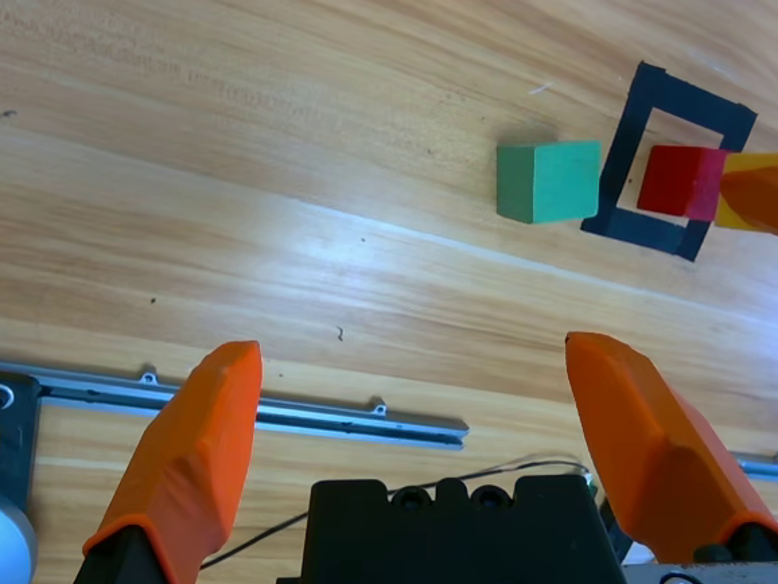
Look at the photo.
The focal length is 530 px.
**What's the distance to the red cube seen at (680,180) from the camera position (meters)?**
Approximately 0.31 meters.

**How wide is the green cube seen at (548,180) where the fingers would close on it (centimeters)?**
Approximately 5 centimeters.

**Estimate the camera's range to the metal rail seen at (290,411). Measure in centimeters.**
Approximately 31 centimeters.

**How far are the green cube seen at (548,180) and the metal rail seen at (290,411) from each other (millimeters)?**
Approximately 192 millimeters.

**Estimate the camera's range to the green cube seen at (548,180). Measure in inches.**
Approximately 11 inches.

